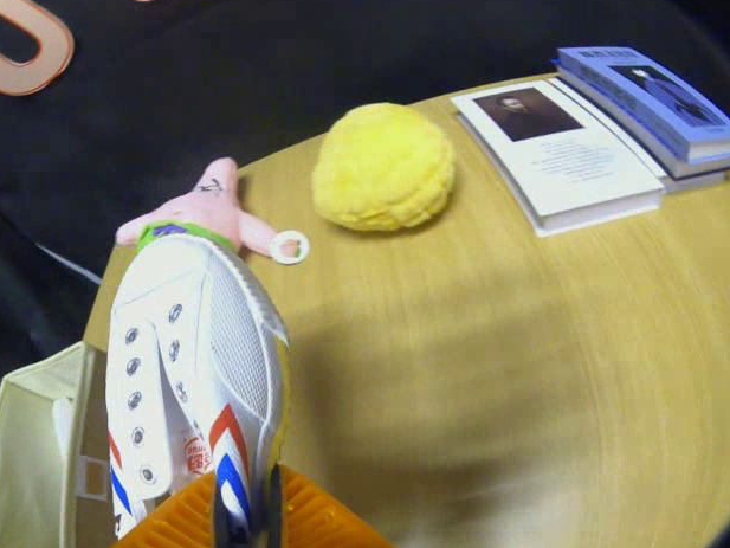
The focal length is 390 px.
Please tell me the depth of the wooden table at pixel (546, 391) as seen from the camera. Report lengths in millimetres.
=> about 292mm
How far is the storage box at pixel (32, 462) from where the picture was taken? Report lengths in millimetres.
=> about 282mm
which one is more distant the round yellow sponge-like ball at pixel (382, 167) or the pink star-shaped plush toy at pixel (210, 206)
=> the pink star-shaped plush toy
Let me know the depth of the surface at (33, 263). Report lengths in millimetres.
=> about 803mm
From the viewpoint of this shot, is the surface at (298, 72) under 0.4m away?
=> no
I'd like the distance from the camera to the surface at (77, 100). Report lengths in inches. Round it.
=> about 23in
